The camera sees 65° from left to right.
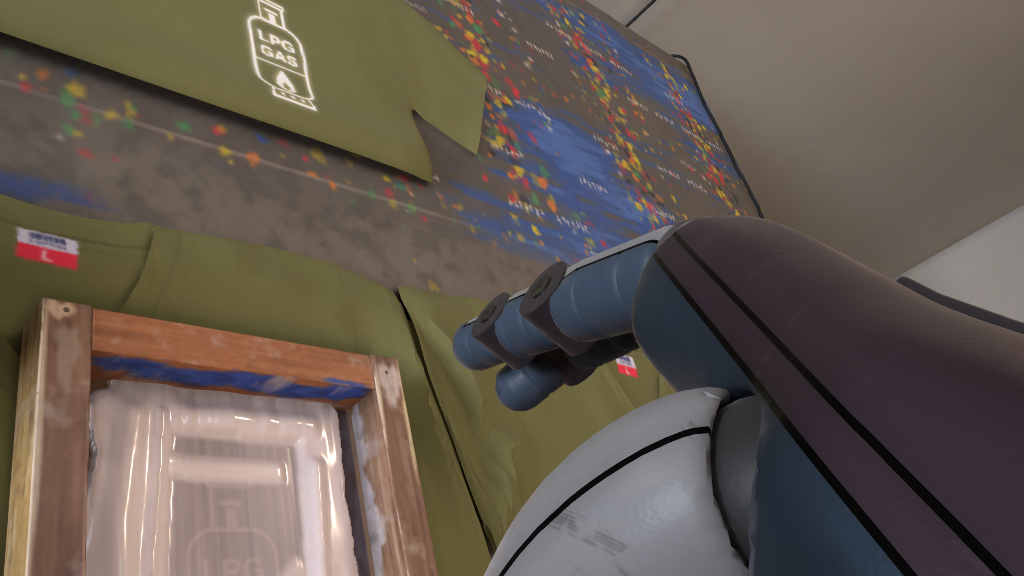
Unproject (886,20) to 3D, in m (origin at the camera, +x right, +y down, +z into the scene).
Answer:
(0.837, -0.598, 1.809)

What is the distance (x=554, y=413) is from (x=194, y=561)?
0.339 metres

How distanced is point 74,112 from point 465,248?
0.333m

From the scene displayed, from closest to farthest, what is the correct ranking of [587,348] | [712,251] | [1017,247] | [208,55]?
[712,251]
[587,348]
[208,55]
[1017,247]

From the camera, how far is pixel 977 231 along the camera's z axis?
296.5 cm

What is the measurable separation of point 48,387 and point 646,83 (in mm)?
1137

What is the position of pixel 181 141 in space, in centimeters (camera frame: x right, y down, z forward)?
(-23.4, -10.4, 57.4)

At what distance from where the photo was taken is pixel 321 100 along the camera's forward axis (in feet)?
2.271

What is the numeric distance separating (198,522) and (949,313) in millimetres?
424

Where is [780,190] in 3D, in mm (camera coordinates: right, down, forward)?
(773, -281, 2331)

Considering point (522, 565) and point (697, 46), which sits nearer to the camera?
point (522, 565)

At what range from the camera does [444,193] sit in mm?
766

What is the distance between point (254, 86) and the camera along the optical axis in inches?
24.84

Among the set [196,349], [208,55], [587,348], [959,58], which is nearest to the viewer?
[587,348]

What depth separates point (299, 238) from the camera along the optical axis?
0.602 metres

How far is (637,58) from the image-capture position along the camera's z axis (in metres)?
1.391

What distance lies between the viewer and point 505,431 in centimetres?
62.4

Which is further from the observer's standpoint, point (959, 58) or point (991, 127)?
point (991, 127)

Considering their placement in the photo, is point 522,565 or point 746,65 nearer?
point 522,565

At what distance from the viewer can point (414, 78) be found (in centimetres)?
83.2

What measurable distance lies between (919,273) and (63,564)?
3.251m

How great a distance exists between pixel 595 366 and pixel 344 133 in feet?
1.795

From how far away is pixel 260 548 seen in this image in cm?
44.2
